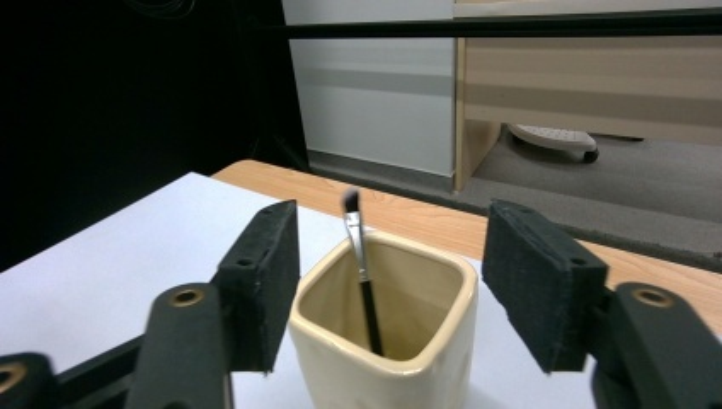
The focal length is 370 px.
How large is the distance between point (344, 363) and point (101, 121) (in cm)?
116.4

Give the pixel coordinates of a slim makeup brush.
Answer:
(361, 263)

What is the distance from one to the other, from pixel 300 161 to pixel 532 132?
1071 mm

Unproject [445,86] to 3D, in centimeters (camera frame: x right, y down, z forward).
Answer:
(30.9, -42.9, 134.4)

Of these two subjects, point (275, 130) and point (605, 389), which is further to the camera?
point (275, 130)

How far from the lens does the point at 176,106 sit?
1.204m

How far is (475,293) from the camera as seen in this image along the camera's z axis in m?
0.181

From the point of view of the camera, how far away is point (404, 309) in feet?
0.769

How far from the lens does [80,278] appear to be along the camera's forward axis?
386mm

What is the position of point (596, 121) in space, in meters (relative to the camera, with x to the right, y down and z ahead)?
(0.761, -0.265, 1.183)

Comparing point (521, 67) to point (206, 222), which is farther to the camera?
point (521, 67)

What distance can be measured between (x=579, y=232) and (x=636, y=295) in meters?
1.409

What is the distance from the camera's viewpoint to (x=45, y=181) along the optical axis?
0.946 m

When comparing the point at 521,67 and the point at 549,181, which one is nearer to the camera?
the point at 521,67

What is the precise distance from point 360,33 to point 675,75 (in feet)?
2.902

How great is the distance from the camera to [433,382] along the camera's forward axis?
0.510ft

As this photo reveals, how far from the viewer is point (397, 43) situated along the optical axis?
1.346 m

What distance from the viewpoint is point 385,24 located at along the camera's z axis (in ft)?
3.318

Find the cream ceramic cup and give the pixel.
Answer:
(387,339)
